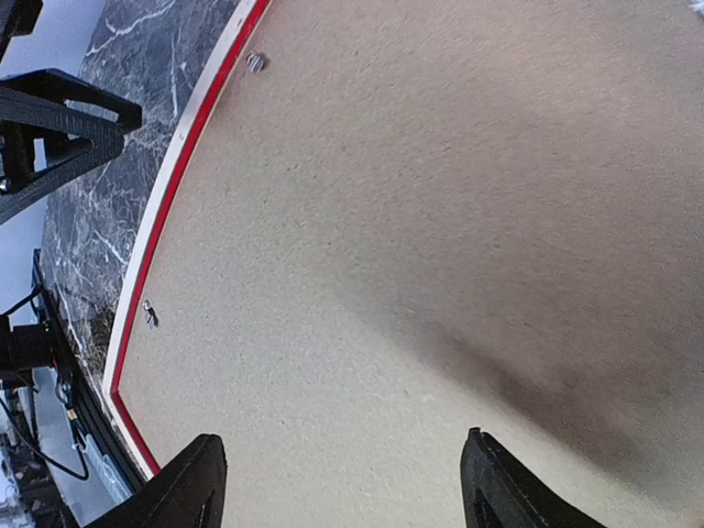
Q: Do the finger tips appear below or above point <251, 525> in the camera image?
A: Above
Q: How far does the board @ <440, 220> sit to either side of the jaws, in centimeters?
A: Right by 3.4 cm
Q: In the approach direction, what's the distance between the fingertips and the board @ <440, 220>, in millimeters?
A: 60 mm
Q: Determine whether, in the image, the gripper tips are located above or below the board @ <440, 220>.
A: Below
